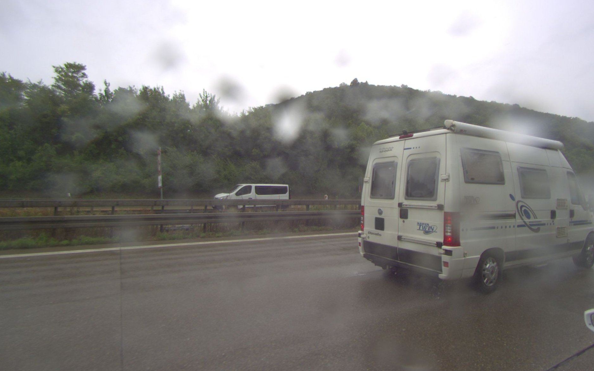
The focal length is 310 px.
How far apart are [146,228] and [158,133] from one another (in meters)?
30.2

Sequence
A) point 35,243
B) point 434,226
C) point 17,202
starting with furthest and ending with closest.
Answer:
1. point 17,202
2. point 35,243
3. point 434,226

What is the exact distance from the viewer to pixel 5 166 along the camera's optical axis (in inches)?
1026

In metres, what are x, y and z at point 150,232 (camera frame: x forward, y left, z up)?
(9.00, 4.22, -1.30)

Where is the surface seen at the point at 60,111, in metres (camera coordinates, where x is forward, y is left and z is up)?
(29.89, 22.59, 6.76)

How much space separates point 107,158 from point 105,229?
86.4ft

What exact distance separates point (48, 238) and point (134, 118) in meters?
29.2

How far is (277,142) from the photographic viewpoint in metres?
40.4

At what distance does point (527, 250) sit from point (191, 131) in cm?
3598

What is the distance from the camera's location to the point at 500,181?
17.1 feet

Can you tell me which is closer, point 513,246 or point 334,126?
point 513,246

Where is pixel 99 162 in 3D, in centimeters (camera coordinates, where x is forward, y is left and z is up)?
(3012, 1908, 210)

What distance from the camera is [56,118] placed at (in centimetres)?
2994

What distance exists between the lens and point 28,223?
8308mm

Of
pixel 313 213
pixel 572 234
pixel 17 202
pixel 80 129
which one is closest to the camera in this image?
pixel 313 213

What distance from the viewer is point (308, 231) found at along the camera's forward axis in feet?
15.5

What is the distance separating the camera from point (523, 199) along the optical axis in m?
5.25

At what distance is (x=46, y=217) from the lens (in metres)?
8.04

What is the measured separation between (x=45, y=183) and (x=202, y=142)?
608 inches

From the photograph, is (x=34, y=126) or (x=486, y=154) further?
(x=34, y=126)

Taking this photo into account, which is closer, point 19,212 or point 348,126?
point 19,212

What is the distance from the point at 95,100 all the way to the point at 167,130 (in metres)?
7.24

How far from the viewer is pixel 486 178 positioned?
5157 millimetres
